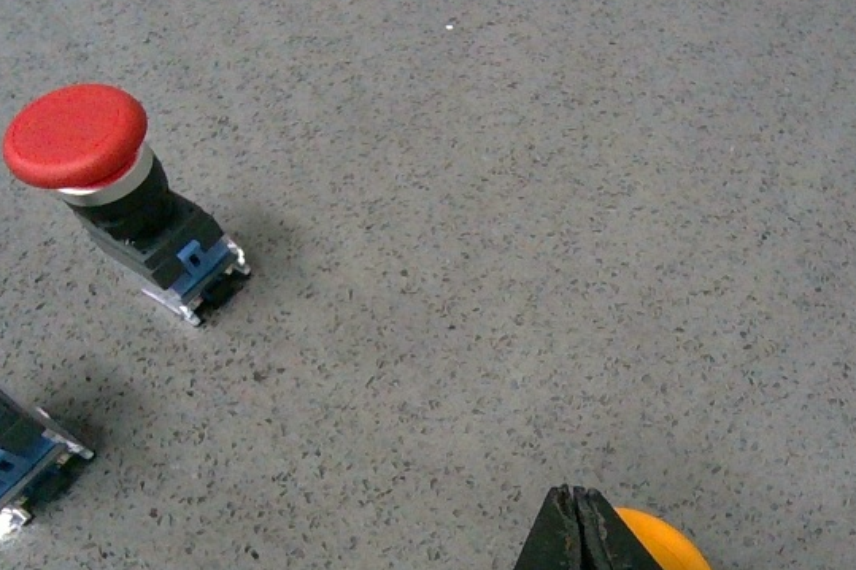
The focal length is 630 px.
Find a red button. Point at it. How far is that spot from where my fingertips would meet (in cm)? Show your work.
Where the fingertips would meet: pixel (549, 506), depth: about 10.0 cm
Red button: pixel (77, 138), depth: about 17.0 cm
Ahead = object depth - fingertip depth = 17.0 - 10.0 = 7.0 cm
Right of the fingertips: about -12.3 cm
Down from the fingertips: about -8.4 cm
Total distance = sqrt(ahead^2 + right^2 + down^2) = sqrt(7.0^2 + (-12.3)^2 + (-8.4)^2) = 16.5 cm
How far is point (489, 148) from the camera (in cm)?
27.5
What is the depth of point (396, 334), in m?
0.232
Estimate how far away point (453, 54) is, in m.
0.306
